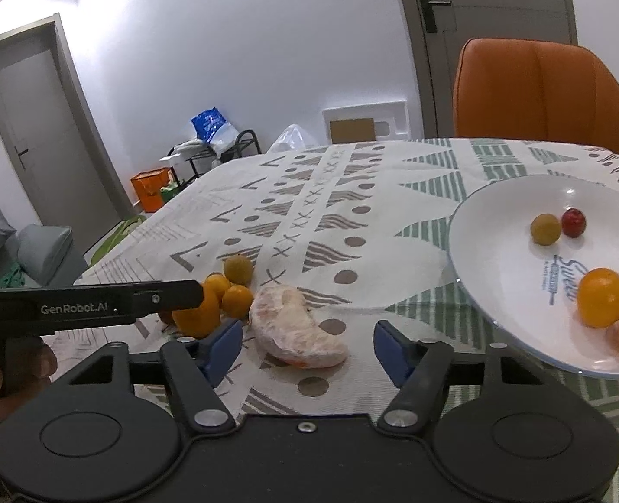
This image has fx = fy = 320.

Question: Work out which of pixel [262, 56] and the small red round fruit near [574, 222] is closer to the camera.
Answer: small red round fruit near [574, 222]

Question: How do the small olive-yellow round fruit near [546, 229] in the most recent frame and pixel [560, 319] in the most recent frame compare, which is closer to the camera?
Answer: pixel [560, 319] in the most recent frame

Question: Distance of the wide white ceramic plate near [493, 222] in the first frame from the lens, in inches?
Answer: 9.1

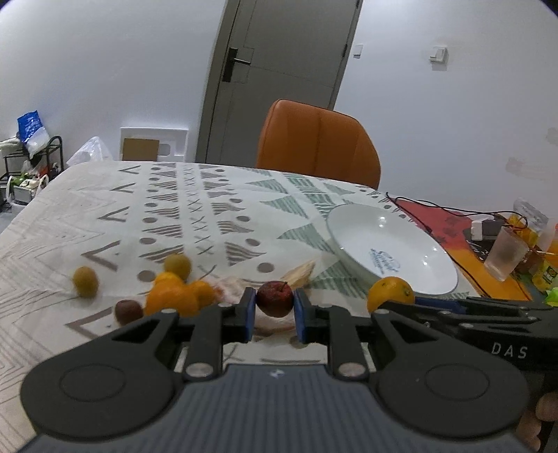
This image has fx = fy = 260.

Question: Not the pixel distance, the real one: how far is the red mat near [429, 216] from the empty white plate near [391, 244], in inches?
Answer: 13.0

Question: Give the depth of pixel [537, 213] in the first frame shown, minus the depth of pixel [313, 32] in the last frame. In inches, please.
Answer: -44.4

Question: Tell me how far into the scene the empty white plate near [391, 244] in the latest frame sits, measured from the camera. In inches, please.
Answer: 15.4

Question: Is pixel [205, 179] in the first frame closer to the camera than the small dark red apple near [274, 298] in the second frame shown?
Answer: No.

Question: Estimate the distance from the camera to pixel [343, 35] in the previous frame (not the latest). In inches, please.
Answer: 54.5

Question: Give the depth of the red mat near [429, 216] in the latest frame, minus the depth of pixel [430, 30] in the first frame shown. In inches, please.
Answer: -23.3

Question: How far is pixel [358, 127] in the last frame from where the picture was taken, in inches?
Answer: 34.1

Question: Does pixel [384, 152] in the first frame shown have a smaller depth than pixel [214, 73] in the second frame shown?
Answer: Yes.

